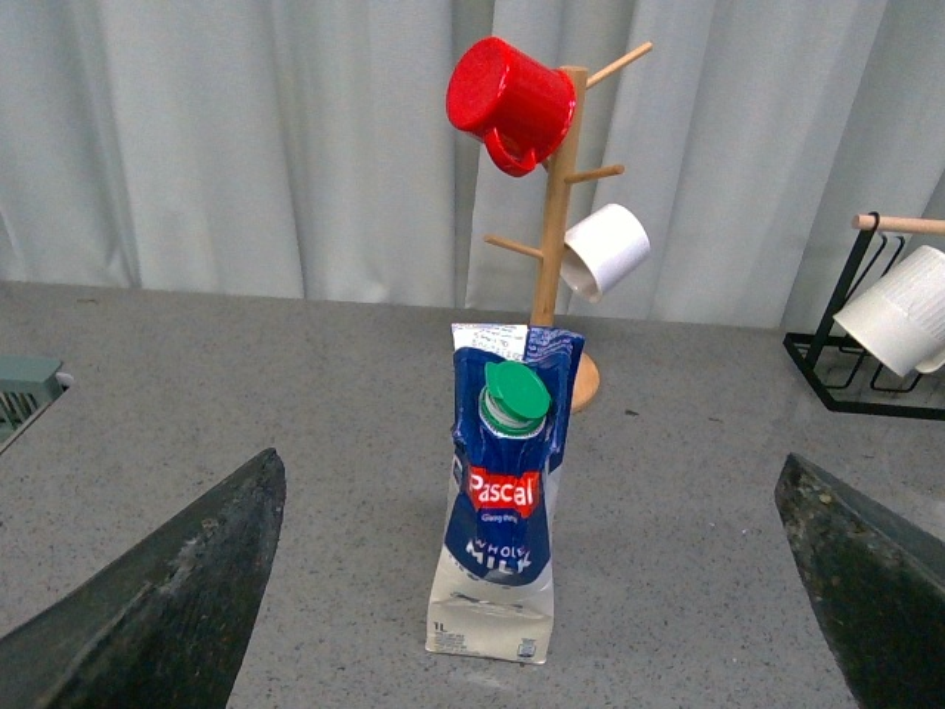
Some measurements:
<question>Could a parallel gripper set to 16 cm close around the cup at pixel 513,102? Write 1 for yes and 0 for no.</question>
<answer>1</answer>
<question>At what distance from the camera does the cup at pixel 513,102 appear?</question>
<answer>Approximately 40 cm.</answer>
